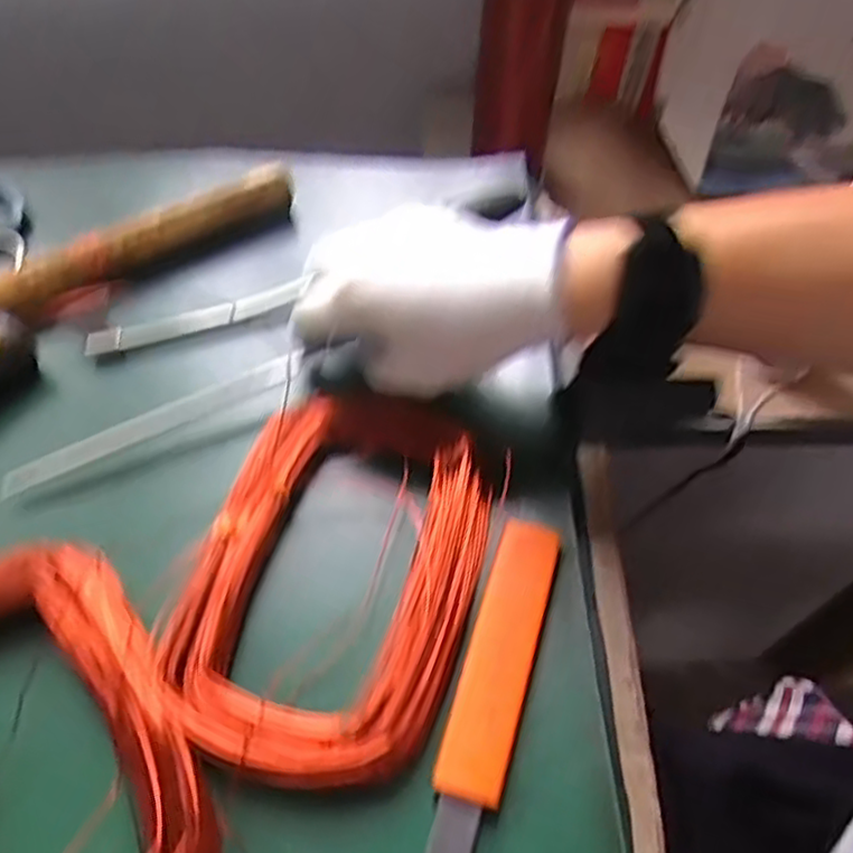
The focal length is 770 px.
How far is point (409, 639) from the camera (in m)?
0.32
